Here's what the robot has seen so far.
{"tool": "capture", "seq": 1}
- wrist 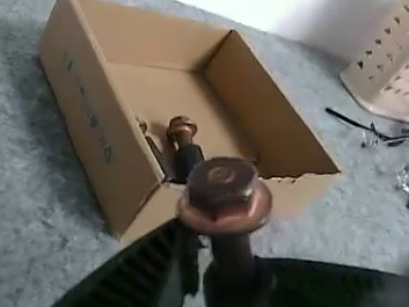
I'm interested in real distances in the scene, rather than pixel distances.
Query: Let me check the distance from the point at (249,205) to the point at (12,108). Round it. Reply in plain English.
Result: 9 in or so.
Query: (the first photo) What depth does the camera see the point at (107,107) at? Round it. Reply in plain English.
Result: I'd estimate 11 in.
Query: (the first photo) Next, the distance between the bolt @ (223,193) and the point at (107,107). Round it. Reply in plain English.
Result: Around 7 in, point to point.
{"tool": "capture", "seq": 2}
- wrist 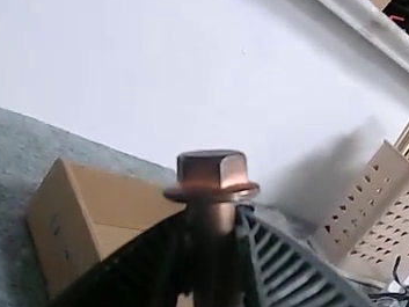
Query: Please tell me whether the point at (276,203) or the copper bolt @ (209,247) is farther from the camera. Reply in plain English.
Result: The point at (276,203) lies farther out.
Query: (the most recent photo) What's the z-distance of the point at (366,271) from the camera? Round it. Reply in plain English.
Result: Approximately 24 in.
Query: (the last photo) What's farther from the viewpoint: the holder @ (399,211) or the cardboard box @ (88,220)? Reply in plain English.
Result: The holder sits farther back.
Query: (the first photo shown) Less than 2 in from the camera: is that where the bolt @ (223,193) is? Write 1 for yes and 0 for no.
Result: 0
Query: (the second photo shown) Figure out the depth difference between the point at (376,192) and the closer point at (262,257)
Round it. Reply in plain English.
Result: Something like 19 in.
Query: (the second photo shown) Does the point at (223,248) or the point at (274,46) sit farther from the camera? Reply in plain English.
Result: It's the point at (274,46).
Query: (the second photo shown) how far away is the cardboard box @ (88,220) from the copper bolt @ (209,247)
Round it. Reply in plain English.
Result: About 8 in apart.
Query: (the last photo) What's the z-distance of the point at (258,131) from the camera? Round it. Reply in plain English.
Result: 23 in.
